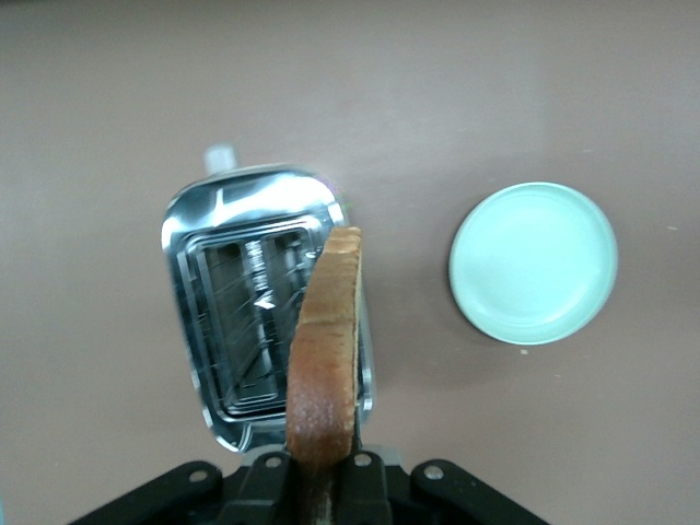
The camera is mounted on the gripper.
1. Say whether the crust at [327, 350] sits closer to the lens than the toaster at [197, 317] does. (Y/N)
Y.
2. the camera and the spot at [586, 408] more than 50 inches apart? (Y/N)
N.
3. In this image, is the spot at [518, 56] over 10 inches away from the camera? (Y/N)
Y.
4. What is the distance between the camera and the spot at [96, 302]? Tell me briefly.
I'd say 21.1 inches.
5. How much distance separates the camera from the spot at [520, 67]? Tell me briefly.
I'd estimate 19.6 inches.
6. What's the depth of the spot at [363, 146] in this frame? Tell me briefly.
Depth: 20.1 inches.
